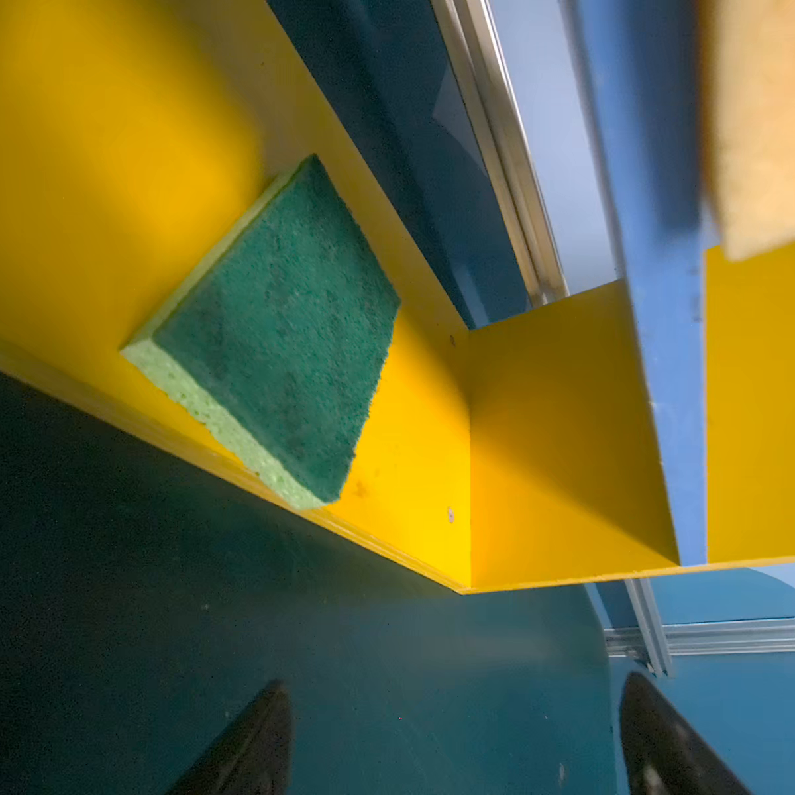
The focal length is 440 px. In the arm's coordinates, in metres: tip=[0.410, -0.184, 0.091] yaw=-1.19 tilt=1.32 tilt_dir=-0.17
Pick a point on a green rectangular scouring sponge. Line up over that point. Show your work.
Green rectangular scouring sponge: at (277, 330)
Spot straight below the gripper: (190, 704)
Error right in the image ≈ -0.025 m, after correcting for the viewing angle (in raw pixels, the point is right of the landing spot)
Error up in the image ≈ 0.093 m
Image right, in the arm's axes = (cos(yaw), sin(yaw)) = (cos(-1.19), sin(-1.19)) = (0.372, -0.928)
Image up, in the arm's axes = (-sin(yaw), cos(yaw)) = (0.928, 0.372)
Move = error right * image right + error up * image up = -0.025 * (0.372, -0.928) + 0.093 * (0.928, 0.372) = (0.077, 0.058) m
Goal = tip + move = (0.410, -0.184) + (0.077, 0.058) = (0.487, -0.126) m
Distance to move = sqrt(0.077^2 + 0.058^2) = 0.096 m
Lined up before the move (within 0.02 m)? 0.096 >= 0.02, so no
